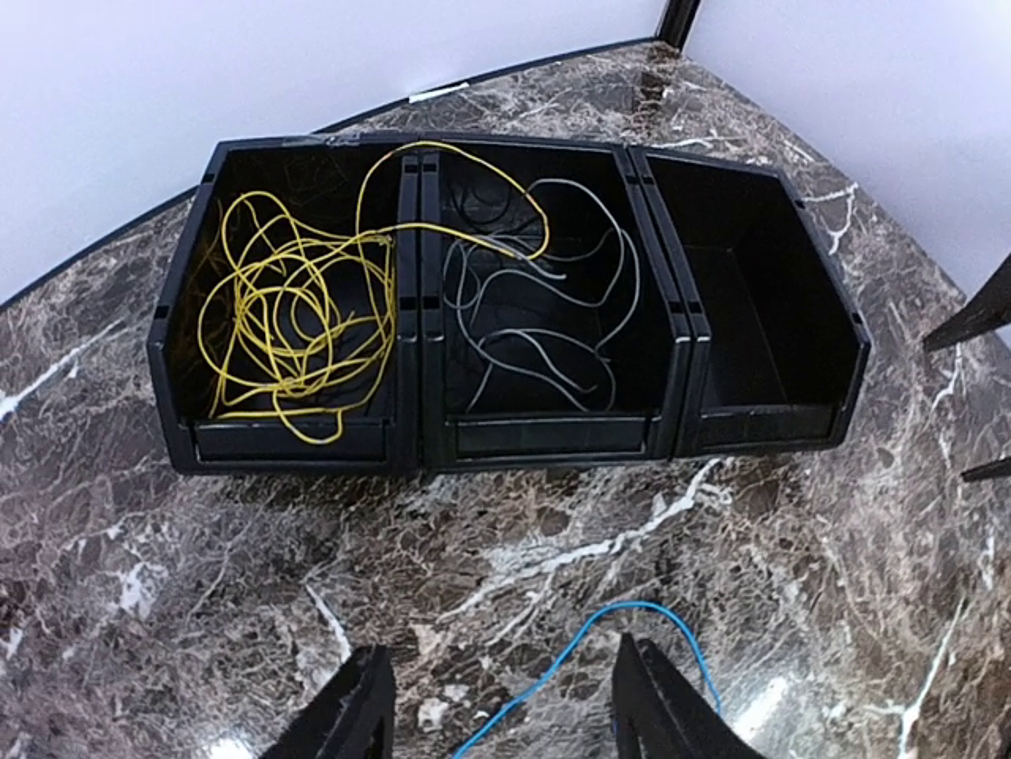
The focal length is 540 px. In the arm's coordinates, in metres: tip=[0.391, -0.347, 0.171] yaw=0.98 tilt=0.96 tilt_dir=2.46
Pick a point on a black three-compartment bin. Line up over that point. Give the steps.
Black three-compartment bin: at (680, 323)
Going straight down, the gripper lands at: (466, 671)
Gap right in the image ≈ 0.092 m
Gap up in the image ≈ 0.141 m
Image right, in the arm's axes = (cos(yaw), sin(yaw)) = (cos(0.98), sin(0.98)) = (0.557, 0.830)
Image up, in the arm's axes = (-sin(yaw), cos(yaw)) = (-0.830, 0.557)
Move = gap right · image right + gap up · image up = 0.092 · (0.557, 0.830) + 0.141 · (-0.830, 0.557) = (-0.066, 0.155) m
Target = tip + move = (0.391, -0.347) + (-0.066, 0.155) = (0.325, -0.192) m
Distance to move = √((-0.066)² + 0.155²) = 0.168 m
Lined up already (within 0.02 m)? 0.168 ≥ 0.02, so no
